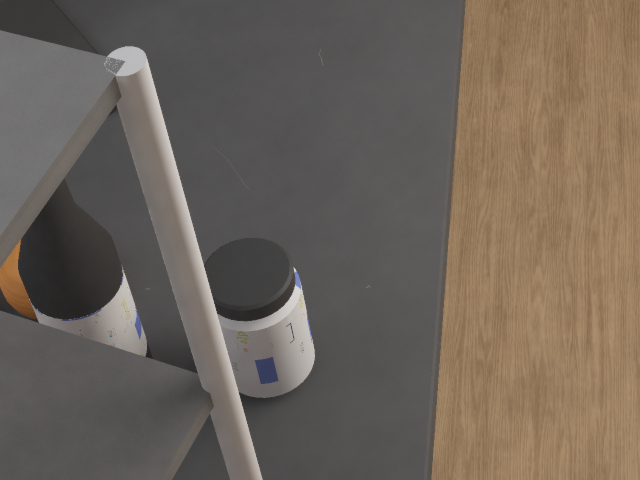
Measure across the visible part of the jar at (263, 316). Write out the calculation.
Actual size ≈ 10.9 cm
Opposite edges: (242, 238), (284, 392)
Size in pixels = √((284 - 242)² + (392 - 238)²) = 160 px
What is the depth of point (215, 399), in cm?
79.7
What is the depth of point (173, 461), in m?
0.77
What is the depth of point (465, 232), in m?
2.15
